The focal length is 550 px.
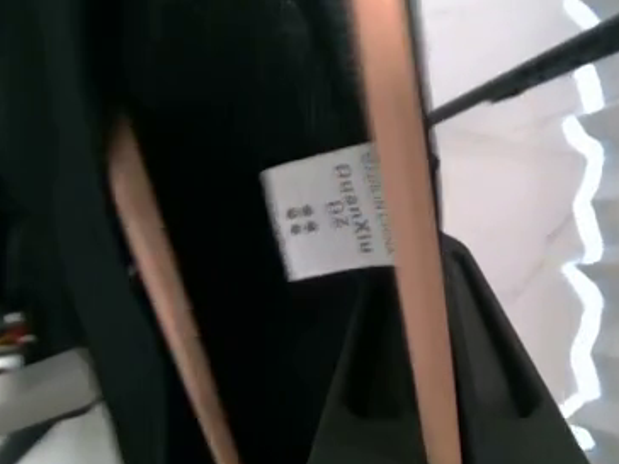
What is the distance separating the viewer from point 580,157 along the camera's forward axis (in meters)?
1.497

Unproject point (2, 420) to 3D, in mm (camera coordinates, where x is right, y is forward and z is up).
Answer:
(-398, 748, -248)

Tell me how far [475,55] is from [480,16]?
0.109 metres

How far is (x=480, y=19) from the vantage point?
1410 mm

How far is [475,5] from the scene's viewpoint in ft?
4.612

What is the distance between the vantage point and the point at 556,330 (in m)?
1.414

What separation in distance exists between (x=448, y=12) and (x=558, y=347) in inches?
36.46

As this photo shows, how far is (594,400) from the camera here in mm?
1390

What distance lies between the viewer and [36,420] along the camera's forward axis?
2.521ft

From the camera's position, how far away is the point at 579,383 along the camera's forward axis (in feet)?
4.653

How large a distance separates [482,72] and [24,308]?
1149 mm

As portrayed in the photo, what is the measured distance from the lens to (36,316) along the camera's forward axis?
79.4 centimetres

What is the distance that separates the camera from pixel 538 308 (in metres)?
1.405

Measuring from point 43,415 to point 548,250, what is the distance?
4.023 ft

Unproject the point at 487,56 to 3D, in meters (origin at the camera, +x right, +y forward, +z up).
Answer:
(0.467, 1.407, 0.457)

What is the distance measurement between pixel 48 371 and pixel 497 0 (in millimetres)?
1343

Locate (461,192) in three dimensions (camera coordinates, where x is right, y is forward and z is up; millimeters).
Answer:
(386, 1352, 99)
